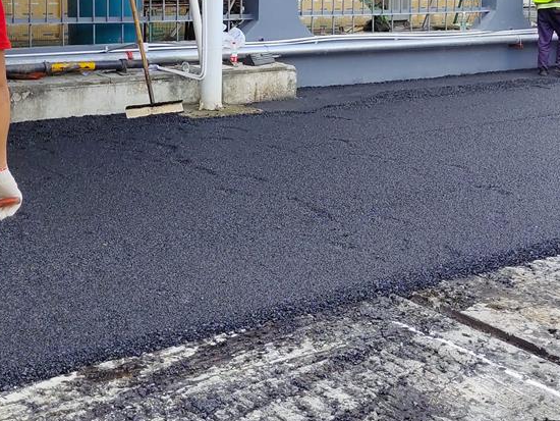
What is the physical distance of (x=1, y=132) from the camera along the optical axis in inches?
110

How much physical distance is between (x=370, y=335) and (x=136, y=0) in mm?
5677

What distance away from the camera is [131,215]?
5.51 meters

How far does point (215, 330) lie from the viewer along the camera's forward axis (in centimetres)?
399

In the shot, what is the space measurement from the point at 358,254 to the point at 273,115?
12.6ft

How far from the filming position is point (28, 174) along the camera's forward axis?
6343 millimetres

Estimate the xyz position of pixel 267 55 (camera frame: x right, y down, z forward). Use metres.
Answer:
(-0.12, -1.49, 9.66)

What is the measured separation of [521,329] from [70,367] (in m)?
1.74

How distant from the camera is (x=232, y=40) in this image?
30.6 ft

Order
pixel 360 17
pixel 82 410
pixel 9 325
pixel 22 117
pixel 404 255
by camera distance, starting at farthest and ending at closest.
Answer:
pixel 360 17 > pixel 22 117 > pixel 404 255 > pixel 9 325 > pixel 82 410

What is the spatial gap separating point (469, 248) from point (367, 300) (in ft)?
2.93

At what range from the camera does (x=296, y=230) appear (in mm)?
5285

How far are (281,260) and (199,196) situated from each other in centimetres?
125

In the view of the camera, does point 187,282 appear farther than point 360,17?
No

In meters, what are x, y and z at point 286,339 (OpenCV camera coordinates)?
(0.03, 0.49, 3.94)

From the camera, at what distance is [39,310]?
413 centimetres

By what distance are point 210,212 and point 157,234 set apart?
0.50 meters

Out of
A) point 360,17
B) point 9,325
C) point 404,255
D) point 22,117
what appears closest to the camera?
point 9,325

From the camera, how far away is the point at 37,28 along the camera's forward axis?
915 cm

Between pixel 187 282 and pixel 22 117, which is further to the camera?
pixel 22 117

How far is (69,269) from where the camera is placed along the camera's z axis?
15.1 ft

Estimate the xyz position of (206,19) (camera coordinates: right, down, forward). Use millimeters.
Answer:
(-616, -1589, 8355)

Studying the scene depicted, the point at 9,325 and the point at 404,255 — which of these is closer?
the point at 9,325
